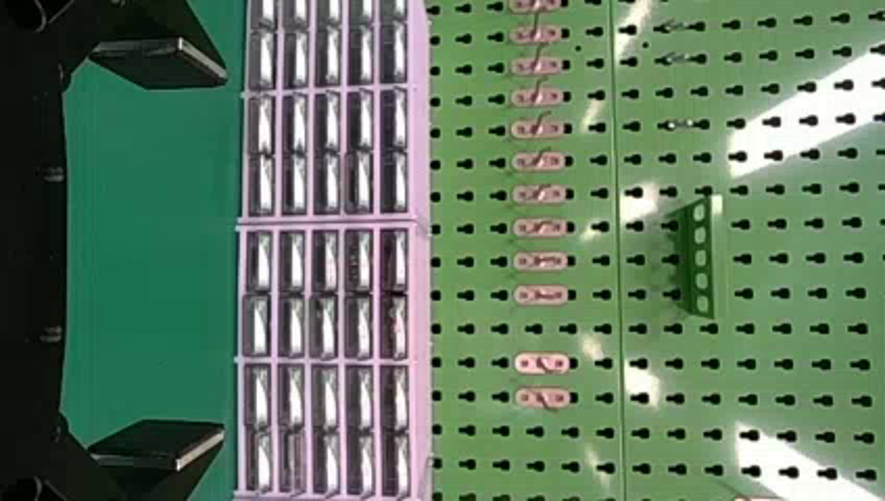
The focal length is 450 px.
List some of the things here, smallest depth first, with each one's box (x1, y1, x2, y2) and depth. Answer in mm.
1. purple storage organizer: [234, 0, 432, 501]; 532 mm
2. green pegboard: [430, 0, 885, 501]; 637 mm
3. pink pegboard hook: [516, 388, 572, 411]; 658 mm
4. pink pegboard hook: [513, 353, 570, 376]; 663 mm

